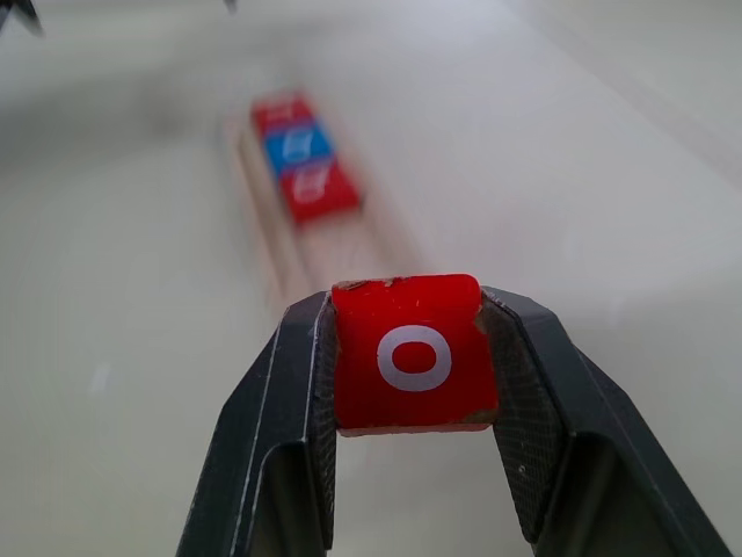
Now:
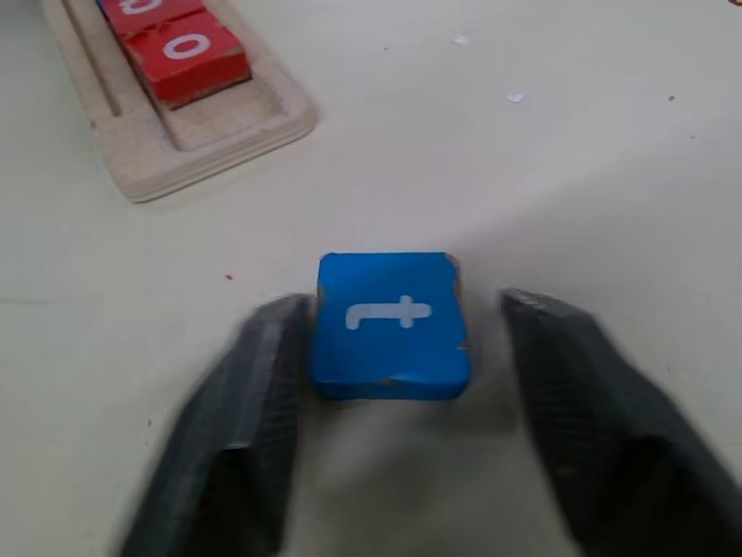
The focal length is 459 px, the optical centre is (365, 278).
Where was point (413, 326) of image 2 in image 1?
moved
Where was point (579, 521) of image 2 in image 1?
on the gripper
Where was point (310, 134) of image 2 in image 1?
hidden
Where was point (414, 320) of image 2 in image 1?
moved
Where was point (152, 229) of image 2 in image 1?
hidden
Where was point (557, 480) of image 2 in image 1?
on the gripper
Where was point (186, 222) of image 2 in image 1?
hidden
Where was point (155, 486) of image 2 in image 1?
on the gripper
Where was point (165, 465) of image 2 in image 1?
on the gripper
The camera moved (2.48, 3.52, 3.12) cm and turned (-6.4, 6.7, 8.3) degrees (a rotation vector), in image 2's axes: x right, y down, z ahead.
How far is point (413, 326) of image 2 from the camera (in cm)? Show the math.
Match in image 1: it moved, so can't triangulate
Depth ≈ 9.5 cm
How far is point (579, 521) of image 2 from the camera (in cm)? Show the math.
Match in image 1: it moves with the camera, so can't triangulate
Depth ≈ 6.9 cm
